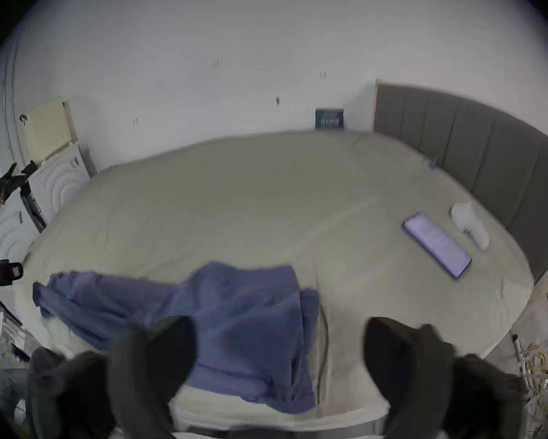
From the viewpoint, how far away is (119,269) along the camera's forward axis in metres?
0.304

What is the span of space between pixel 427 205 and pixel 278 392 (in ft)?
1.580

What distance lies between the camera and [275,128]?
106.6cm

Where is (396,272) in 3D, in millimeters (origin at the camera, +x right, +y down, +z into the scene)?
(199, 83, 257)

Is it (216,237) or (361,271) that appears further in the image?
(216,237)

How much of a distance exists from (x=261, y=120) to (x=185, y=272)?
1.009 meters

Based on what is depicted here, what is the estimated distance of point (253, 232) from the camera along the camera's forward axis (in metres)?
0.359

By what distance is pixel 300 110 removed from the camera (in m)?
1.004

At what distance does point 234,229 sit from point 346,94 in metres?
1.072

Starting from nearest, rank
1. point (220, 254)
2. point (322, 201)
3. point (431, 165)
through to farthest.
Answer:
point (220, 254) < point (322, 201) < point (431, 165)

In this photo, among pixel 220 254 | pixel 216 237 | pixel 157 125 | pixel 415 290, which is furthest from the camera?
pixel 157 125

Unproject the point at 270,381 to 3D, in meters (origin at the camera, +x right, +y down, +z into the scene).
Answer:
(-0.006, 0.164, 0.147)

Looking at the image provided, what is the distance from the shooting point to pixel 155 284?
26.9 cm

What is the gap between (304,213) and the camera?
0.388 meters

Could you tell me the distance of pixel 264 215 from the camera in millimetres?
395

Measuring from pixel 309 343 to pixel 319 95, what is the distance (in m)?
1.176

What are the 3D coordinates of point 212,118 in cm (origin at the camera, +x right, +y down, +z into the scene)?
(-37.9, -61.5, 101.8)

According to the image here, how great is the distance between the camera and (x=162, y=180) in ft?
2.087

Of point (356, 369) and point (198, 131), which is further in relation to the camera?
point (198, 131)

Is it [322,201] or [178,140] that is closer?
[322,201]

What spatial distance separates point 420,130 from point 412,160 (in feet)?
0.561

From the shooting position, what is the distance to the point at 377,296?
23.2 centimetres

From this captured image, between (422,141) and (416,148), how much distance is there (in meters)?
0.047
